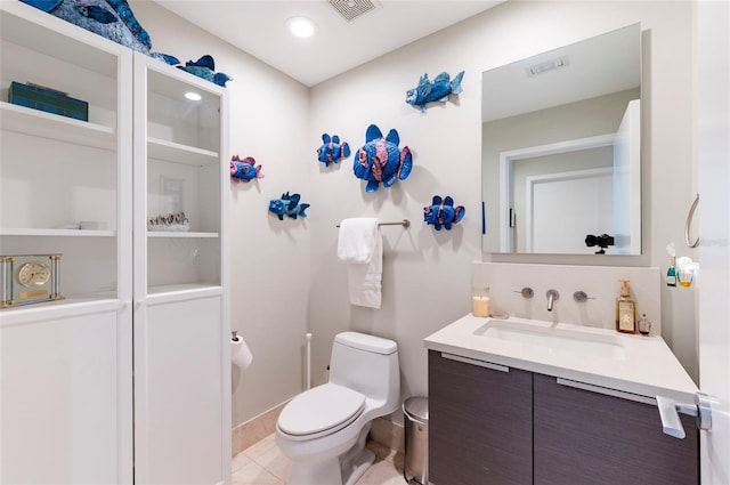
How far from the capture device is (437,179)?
1.82 meters

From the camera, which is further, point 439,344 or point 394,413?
point 394,413

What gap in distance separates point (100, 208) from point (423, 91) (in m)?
1.65

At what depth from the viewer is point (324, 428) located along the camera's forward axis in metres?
1.43

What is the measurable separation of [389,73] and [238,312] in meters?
1.74

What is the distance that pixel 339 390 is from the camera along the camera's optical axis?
177cm

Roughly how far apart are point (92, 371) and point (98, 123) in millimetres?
931

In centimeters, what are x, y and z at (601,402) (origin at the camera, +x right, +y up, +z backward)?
(67, -45, -90)

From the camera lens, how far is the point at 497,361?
107 cm

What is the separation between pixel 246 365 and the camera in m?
1.76

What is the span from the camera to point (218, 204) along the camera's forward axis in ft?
5.10

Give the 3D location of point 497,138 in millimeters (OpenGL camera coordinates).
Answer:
(683, 534, -1632)

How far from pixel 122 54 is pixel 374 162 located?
1236mm

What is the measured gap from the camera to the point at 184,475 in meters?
1.38

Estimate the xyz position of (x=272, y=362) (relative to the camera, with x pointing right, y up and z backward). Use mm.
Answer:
(-619, -797, -2113)

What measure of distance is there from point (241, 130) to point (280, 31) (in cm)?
59

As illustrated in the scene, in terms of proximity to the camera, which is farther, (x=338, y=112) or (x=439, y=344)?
(x=338, y=112)

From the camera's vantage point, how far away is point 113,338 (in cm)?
118

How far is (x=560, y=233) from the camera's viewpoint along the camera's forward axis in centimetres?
148

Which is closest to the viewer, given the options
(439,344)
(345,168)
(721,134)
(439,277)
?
(721,134)

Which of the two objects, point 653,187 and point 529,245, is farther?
point 529,245

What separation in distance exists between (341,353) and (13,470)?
1.35m

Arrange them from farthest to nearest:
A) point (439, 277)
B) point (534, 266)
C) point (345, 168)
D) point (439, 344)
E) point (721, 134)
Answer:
point (345, 168) → point (439, 277) → point (534, 266) → point (439, 344) → point (721, 134)
